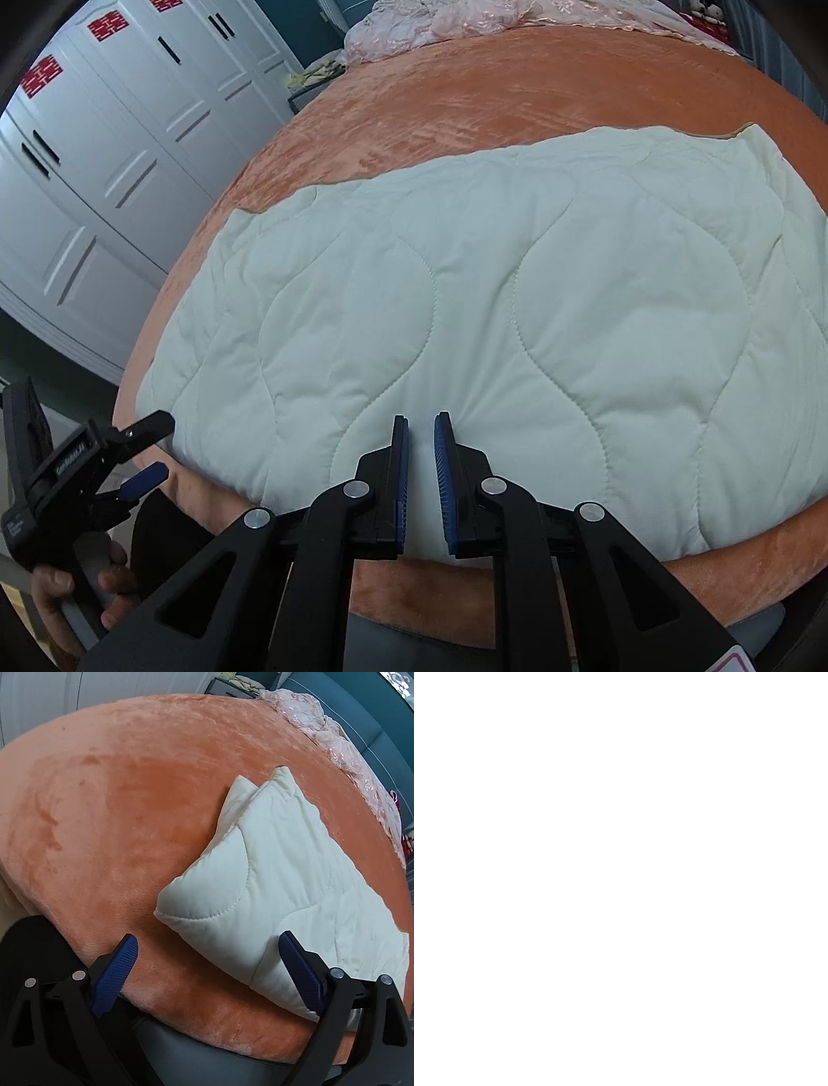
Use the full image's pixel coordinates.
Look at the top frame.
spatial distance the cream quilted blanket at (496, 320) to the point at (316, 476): 10.3 cm.
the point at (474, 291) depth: 14.1 cm.
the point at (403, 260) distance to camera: 16.5 cm.
